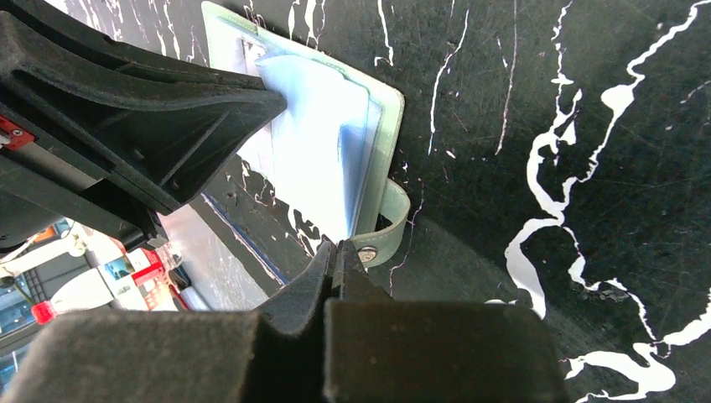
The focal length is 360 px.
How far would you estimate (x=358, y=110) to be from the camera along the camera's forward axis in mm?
164

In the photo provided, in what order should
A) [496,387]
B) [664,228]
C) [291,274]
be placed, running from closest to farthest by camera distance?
1. [496,387]
2. [664,228]
3. [291,274]

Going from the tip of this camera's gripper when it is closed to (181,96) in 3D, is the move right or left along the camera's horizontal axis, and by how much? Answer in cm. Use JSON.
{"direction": "left", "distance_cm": 6.5}

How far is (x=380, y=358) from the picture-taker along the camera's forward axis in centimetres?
3.0

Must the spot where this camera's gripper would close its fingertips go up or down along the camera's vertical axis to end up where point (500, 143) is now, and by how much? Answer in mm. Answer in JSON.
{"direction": "up", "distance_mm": 39}

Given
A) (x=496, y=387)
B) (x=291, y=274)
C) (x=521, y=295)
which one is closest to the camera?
(x=496, y=387)

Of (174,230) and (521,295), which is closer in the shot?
(521,295)

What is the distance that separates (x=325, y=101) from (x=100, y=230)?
4.46 inches

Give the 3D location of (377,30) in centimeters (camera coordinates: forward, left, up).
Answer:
(14.4, -0.9, 7.0)

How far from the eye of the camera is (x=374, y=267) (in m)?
0.212

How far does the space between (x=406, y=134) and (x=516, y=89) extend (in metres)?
0.051

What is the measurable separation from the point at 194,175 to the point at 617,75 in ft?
0.596

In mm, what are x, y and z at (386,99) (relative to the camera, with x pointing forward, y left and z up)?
(153, -13, 45)

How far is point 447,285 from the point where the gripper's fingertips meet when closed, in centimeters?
6.1

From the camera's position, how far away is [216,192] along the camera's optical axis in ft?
1.228

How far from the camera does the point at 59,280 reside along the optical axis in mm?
2560

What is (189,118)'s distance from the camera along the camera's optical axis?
0.166 metres

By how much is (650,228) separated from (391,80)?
0.102 metres

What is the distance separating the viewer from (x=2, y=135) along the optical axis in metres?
0.103

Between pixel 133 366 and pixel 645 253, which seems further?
pixel 645 253

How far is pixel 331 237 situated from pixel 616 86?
16.0cm

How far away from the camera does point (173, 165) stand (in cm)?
16.9

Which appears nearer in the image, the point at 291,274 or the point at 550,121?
the point at 550,121

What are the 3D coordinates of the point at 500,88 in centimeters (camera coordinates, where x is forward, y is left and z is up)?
(11.8, -4.7, 3.8)

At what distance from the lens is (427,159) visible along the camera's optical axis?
0.152 meters

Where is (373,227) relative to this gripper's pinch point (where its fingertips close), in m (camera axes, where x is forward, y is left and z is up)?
(0.038, -0.017, 0.006)

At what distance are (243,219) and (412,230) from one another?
8.67 inches
